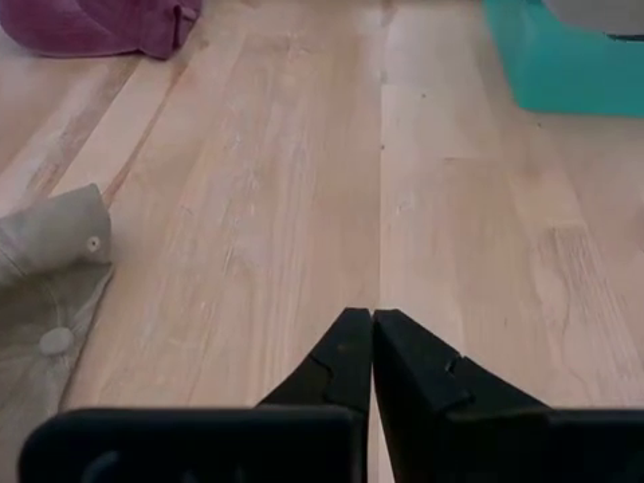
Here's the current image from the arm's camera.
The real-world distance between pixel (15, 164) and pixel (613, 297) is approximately 0.43 m.
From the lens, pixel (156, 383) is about 0.23 m away.
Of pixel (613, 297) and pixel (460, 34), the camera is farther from pixel (460, 34).
